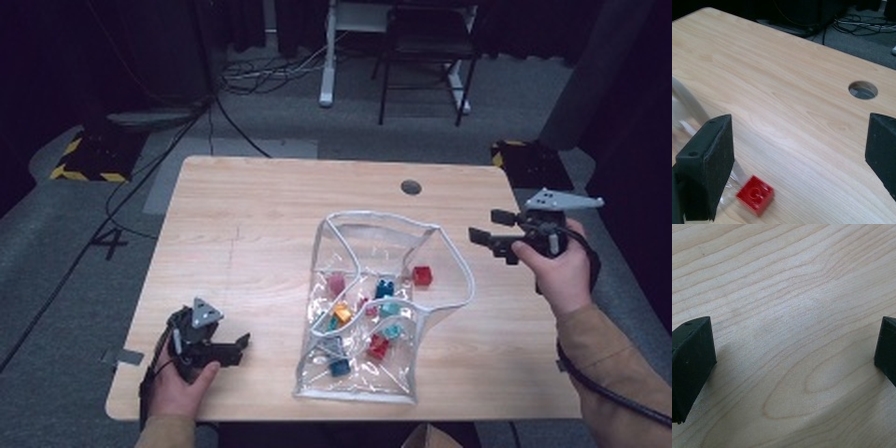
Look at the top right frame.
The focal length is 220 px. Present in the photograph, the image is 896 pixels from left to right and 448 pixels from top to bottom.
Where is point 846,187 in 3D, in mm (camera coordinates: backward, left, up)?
(-264, -75, -91)

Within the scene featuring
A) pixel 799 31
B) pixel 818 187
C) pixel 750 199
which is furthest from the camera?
pixel 799 31

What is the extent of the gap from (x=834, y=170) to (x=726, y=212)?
0.14 metres

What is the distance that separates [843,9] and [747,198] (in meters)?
2.02

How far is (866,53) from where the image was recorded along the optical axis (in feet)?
5.13

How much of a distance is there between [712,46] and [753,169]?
338 millimetres

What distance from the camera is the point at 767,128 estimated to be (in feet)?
1.09

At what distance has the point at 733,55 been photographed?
473 millimetres

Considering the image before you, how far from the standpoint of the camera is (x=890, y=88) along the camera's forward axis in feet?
1.24

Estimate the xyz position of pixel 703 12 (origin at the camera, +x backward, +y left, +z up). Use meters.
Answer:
(-0.639, 0.238, 0.294)

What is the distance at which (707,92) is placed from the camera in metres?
0.39

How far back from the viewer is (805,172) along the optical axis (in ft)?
0.92

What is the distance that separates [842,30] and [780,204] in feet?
5.91

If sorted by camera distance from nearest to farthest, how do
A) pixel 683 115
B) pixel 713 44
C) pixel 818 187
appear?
pixel 683 115 < pixel 818 187 < pixel 713 44

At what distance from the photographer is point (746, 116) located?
35.1cm

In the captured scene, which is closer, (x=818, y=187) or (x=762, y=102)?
(x=818, y=187)

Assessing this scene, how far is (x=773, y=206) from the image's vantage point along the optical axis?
25.3 cm

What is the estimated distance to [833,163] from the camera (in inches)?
11.29

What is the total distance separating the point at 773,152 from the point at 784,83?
0.14 m

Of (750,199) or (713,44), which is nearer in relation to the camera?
(750,199)

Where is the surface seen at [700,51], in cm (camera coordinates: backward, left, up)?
(-49.1, 18.9, 13.7)

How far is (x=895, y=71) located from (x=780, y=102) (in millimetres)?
224

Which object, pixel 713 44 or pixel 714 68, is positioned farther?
pixel 713 44
